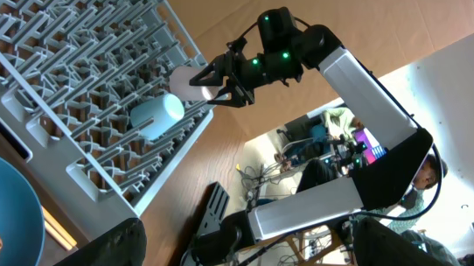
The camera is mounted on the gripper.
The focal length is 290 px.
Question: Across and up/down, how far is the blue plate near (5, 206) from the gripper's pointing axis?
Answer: left: 288 millimeters; down: 151 millimeters

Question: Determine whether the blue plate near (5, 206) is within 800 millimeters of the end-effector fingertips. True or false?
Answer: true

